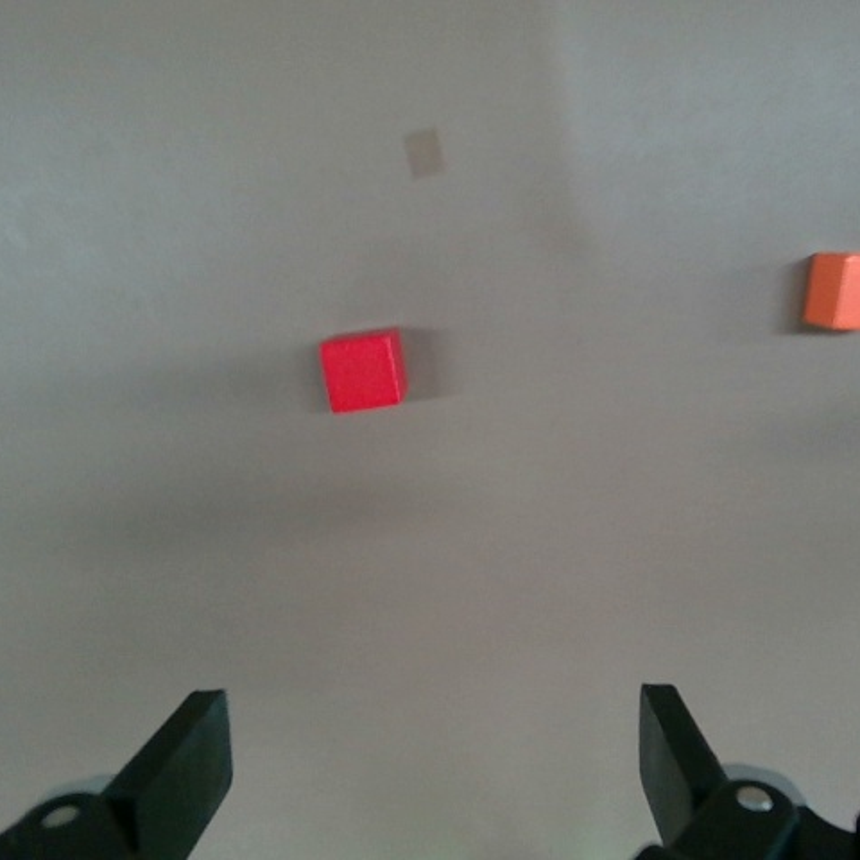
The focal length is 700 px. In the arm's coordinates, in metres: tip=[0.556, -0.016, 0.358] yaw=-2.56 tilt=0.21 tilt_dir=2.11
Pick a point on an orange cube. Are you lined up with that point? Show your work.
Orange cube: at (857, 291)
Spot straight below the gripper: (471, 376)
Gap right in the image ≈ 0.255 m
Gap up in the image ≈ 0.062 m
Image right, in the arm's axes = (cos(yaw), sin(yaw)) = (cos(-2.56), sin(-2.56)) = (-0.836, -0.549)
Image up, in the arm's axes = (-sin(yaw), cos(yaw)) = (0.549, -0.836)
Move = gap right × image right + gap up × image up = 0.255 × (-0.836, -0.549) + 0.062 × (0.549, -0.836) = (-0.179, -0.192) m
Target = tip + move = (0.556, -0.016) + (-0.179, -0.192) = (0.377, -0.208) m
Distance to move = √((-0.179)² + (-0.192)²) = 0.262 m
Lined up (within 0.02 m)? 0.262 ≥ 0.02, so no
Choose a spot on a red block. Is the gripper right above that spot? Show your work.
Red block: at (362, 362)
Spot straight below the gripper: (471, 376)
Gap right in the image ≈ -0.070 m
Gap up in the image ≈ 0.021 m
Image right, in the arm's axes = (cos(yaw), sin(yaw)) = (cos(-2.56), sin(-2.56)) = (-0.836, -0.549)
Image up, in the arm's axes = (-sin(yaw), cos(yaw)) = (0.549, -0.836)
Move = gap right × image right + gap up × image up = -0.070 × (-0.836, -0.549) + 0.021 × (0.549, -0.836) = (0.070, 0.021) m
Target = tip + move = (0.556, -0.016) + (0.070, 0.021) = (0.626, 0.005) m
Distance to move = √(0.070² + 0.021²) = 0.073 m
Lined up (within 0.02 m)? 0.073 ≥ 0.02, so no
